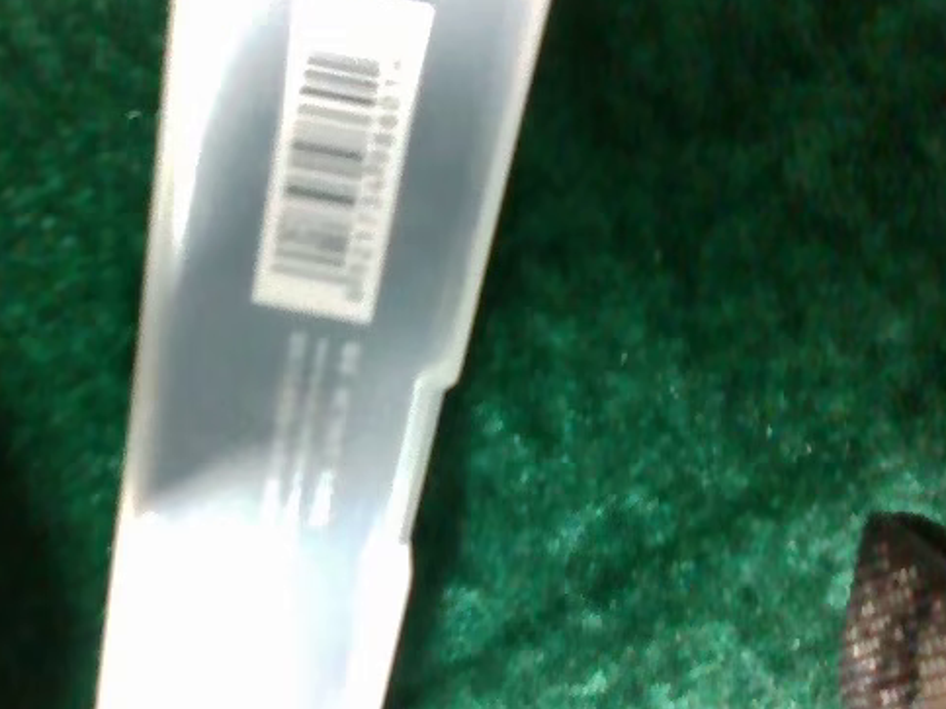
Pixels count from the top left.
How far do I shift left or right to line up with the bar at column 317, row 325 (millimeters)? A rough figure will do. left by 7
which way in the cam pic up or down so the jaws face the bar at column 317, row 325 up
